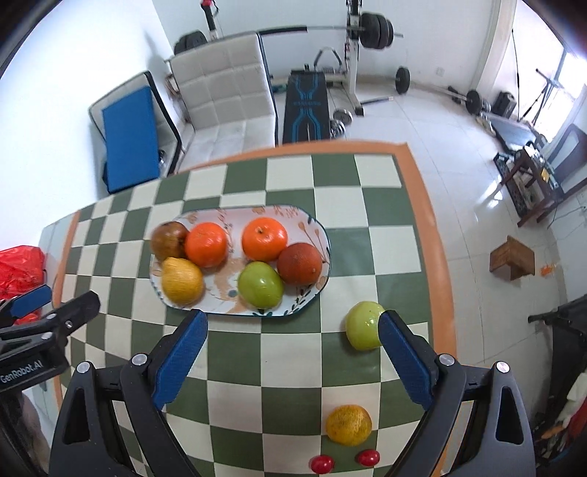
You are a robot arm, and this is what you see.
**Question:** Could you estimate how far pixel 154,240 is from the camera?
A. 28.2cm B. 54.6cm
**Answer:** A.

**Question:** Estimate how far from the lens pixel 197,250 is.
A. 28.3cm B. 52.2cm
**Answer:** A.

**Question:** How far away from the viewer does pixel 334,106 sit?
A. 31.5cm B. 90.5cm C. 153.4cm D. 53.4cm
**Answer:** C.

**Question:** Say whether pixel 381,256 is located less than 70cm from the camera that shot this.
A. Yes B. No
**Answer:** A.

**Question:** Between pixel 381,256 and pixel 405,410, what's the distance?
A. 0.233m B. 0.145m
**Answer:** A.

